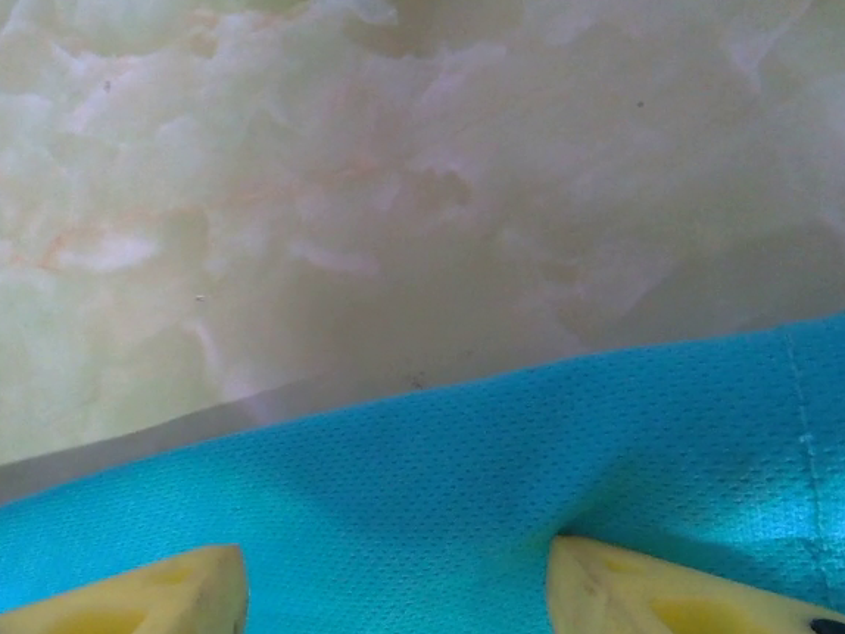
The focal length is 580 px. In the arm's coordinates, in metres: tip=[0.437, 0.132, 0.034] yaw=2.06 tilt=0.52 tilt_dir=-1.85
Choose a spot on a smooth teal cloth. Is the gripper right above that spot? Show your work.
Smooth teal cloth: pixel (392, 522)
Where the gripper would land: (413, 547)
Offset right in the picture ≈ -0.004 m
Offset up in the picture ≈ 0.005 m
Picture right, in the arm's axes = (cos(yaw), sin(yaw)) = (cos(2.06), sin(2.06)) = (-0.470, 0.883)
Picture up, in the arm's axes = (-sin(yaw), cos(yaw)) = (-0.883, -0.470)
Move = offset right × picture right + offset up × picture up = -0.004 × (-0.470, 0.883) + 0.005 × (-0.883, -0.470) = (-0.003, -0.006) m
Goal = tip + move = (0.437, 0.132) + (-0.003, -0.006) = (0.434, 0.126) m
Distance to move = √((-0.003)² + (-0.006)²) = 0.007 m
Lined up (within 0.02 m)? 0.007 < 0.02, so yes
